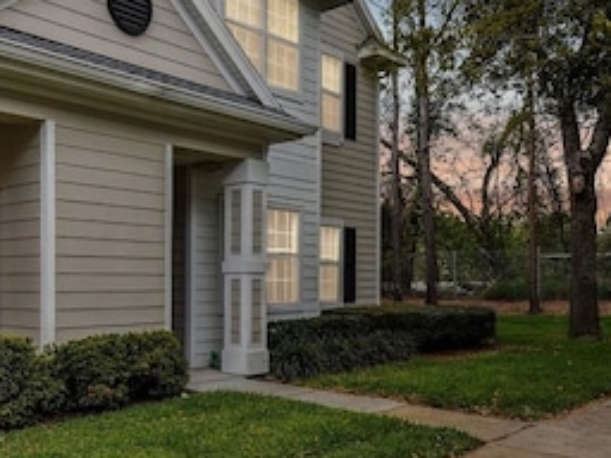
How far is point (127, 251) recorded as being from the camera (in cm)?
749

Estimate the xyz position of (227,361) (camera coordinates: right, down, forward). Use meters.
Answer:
(-1.05, 1.73, 9.16)

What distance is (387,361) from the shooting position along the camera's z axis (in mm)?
10729

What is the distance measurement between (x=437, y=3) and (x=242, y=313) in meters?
9.72

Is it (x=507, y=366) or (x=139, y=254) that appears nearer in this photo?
(x=139, y=254)

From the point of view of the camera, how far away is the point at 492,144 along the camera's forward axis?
14639 mm

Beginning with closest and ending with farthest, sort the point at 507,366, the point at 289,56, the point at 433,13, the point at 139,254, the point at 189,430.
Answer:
the point at 189,430
the point at 139,254
the point at 507,366
the point at 289,56
the point at 433,13

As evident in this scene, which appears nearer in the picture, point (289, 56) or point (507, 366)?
point (507, 366)

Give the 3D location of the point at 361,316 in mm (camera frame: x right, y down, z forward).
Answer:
(829, 1426, 11803)

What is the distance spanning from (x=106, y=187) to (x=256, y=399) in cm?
272

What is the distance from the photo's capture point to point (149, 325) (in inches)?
303

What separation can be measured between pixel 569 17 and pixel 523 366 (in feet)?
14.6

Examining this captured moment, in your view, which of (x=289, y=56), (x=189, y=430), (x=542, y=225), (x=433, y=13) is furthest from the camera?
(x=542, y=225)

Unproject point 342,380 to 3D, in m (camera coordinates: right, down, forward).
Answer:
(0.40, 1.87, 8.88)

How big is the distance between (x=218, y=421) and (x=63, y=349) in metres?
1.65

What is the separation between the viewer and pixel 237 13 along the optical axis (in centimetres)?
1107

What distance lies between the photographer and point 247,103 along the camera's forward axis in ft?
28.7

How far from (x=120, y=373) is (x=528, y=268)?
56.1ft

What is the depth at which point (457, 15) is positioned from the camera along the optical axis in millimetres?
12169

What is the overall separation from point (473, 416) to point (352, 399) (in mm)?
1256

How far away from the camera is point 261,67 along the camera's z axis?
1129 centimetres

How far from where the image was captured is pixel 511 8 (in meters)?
9.16

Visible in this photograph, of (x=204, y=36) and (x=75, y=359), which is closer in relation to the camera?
(x=75, y=359)
